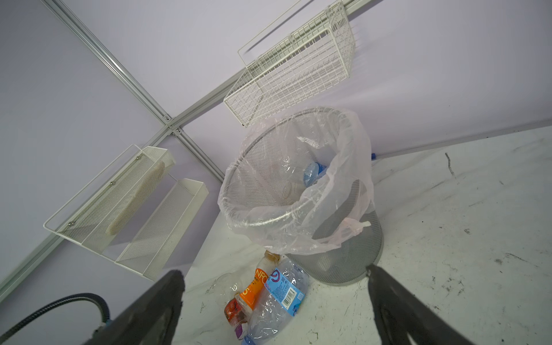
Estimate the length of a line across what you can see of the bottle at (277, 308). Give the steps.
Real span ≈ 8.7 cm
Opposite edges: (258, 298), (293, 316)
Span in pixels = √((293 - 258)² + (316 - 298)²) = 39 px
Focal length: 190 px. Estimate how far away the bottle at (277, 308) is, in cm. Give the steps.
Distance from the camera = focal length · real span / span in pixels = 190 · 8.7 / 39 = 42.4 cm
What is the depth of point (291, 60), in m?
0.503
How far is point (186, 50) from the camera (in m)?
0.581
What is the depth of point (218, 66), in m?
0.584
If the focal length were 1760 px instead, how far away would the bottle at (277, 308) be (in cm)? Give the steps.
Distance from the camera = focal length · real span / span in pixels = 1760 · 8.7 / 39 = 392.6 cm
